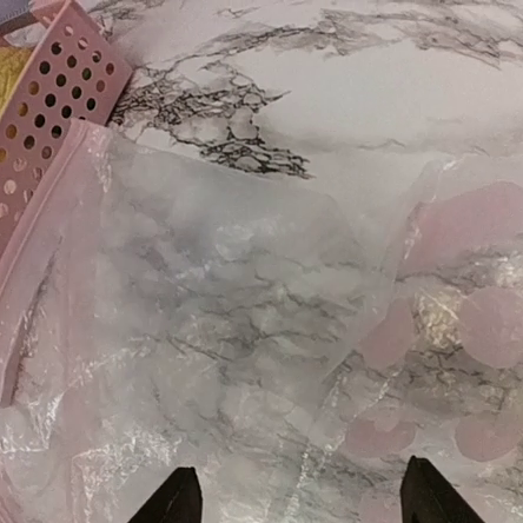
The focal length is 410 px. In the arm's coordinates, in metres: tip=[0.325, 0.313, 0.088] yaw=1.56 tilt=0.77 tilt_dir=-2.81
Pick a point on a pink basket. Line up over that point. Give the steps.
Pink basket: at (74, 77)
Going straight down, the gripper lands at: (353, 440)
Error right in the image ≈ -0.157 m
Error up in the image ≈ 0.206 m
Image right, in the arm's axes = (cos(yaw), sin(yaw)) = (cos(1.56), sin(1.56)) = (0.011, 1.000)
Image up, in the arm's axes = (-sin(yaw), cos(yaw)) = (-1.000, 0.011)
Move = error right × image right + error up × image up = -0.157 × (0.011, 1.000) + 0.206 × (-1.000, 0.011) = (-0.208, -0.155) m
New position = tip + move = (0.325, 0.313) + (-0.208, -0.155) = (0.117, 0.158) m
Length of the move = √((-0.208)² + (-0.155)²) = 0.259 m
Lined up before the move (within 0.02 m)? 0.259 ≥ 0.02, so no
